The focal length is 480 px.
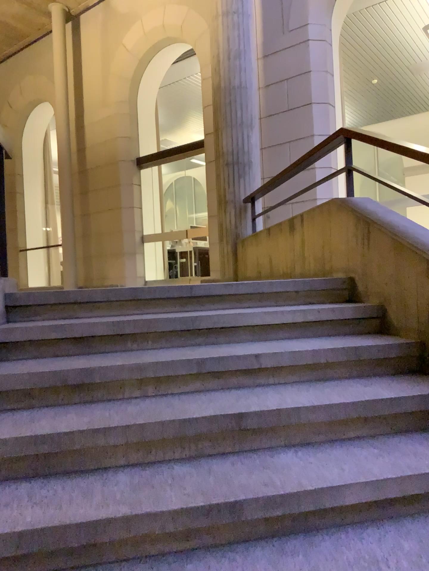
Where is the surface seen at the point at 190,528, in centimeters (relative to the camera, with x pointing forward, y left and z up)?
(137, 7, -72)

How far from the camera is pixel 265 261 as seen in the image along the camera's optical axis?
4410mm

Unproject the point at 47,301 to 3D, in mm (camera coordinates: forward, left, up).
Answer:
(2537, 887, -117)

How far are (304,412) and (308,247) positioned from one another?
1.88m

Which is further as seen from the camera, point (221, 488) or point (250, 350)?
point (250, 350)

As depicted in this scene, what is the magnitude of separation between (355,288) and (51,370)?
1.76 m

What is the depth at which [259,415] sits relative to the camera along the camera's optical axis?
1.74m

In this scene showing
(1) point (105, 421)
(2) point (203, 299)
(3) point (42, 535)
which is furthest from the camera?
(2) point (203, 299)

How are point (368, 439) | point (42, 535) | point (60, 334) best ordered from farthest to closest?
point (60, 334) > point (368, 439) > point (42, 535)

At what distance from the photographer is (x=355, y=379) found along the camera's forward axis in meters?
2.10

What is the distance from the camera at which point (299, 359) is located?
6.91 feet

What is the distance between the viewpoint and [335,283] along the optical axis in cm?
283

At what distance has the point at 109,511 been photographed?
1325mm

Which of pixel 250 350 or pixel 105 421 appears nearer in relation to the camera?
pixel 105 421

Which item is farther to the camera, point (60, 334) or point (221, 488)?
point (60, 334)

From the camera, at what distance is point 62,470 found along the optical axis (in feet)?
5.23

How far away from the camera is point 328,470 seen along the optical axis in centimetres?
151

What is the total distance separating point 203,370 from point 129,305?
2.26 feet

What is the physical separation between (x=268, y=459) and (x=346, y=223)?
1709 millimetres

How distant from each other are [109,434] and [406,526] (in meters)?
0.99

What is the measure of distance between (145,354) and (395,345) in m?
1.16

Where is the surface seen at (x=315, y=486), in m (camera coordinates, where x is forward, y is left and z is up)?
(1.43, -0.30, -0.62)

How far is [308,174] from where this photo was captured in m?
3.78
